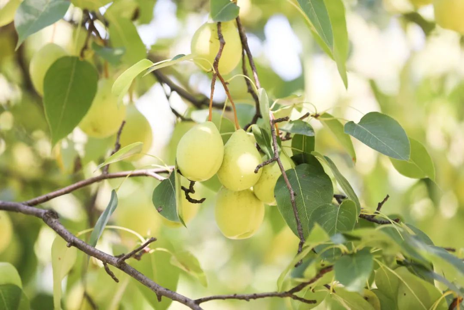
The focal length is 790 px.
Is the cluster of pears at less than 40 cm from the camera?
No
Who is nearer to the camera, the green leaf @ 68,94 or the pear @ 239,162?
The pear is closer to the camera.
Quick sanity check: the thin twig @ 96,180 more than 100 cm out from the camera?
No
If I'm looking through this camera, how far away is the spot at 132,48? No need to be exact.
Looks like 100 cm.
